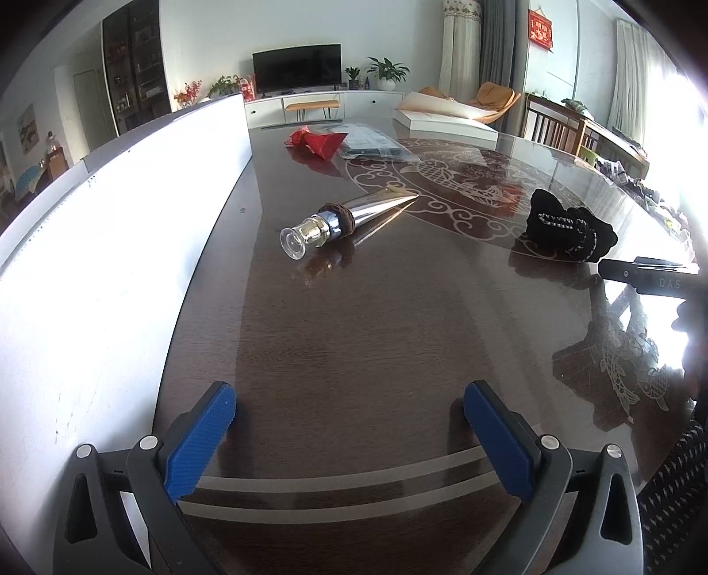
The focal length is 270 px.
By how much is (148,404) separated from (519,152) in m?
0.66

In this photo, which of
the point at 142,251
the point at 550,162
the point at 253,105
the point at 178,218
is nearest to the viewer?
the point at 142,251

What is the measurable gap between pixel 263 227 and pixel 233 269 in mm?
50

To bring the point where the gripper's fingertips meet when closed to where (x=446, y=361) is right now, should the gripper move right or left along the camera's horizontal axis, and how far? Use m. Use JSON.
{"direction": "right", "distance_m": 0.049}

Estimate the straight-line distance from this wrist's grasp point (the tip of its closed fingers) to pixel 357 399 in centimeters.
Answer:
1.7

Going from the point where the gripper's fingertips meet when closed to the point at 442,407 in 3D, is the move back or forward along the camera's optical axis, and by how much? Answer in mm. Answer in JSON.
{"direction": "back", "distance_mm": 19}

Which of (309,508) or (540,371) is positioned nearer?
(309,508)

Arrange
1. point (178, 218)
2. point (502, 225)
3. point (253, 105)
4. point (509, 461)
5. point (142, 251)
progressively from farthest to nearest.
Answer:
1. point (253, 105)
2. point (502, 225)
3. point (178, 218)
4. point (142, 251)
5. point (509, 461)

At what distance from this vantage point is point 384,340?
0.14m

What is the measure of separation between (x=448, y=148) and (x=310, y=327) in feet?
1.25

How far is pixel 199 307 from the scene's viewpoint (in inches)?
5.95

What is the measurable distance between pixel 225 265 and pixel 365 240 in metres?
0.10

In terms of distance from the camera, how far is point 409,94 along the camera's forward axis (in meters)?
0.40

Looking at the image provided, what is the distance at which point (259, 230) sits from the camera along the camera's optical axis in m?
0.20

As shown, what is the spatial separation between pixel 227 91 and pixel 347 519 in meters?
3.16

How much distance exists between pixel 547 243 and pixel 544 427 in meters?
0.17

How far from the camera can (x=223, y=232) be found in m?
0.20

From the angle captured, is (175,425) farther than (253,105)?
No

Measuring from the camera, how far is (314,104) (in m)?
1.97

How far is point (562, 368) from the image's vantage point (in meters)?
0.12

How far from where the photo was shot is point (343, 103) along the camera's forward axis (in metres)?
2.13

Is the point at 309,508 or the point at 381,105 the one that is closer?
the point at 309,508

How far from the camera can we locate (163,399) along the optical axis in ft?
0.37

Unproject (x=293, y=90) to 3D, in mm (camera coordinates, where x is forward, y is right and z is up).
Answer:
(2086, -551, 2214)

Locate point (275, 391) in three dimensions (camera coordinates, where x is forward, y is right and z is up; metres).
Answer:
(0.118, -0.033, -0.039)

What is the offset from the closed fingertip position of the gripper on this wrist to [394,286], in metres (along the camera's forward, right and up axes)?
(0.029, 0.028, 0.047)

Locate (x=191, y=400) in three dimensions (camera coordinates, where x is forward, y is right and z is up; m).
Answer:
(0.113, -0.076, -0.046)
